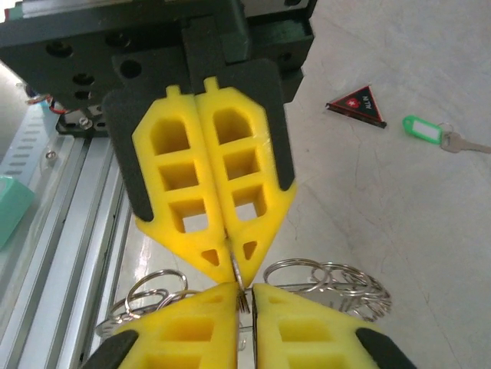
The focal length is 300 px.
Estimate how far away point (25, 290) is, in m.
0.248
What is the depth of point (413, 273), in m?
0.252
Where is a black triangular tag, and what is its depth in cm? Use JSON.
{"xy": [358, 105], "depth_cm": 34.4}
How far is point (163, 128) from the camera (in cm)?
8.8
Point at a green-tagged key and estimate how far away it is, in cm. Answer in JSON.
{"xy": [416, 126], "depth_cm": 32.4}
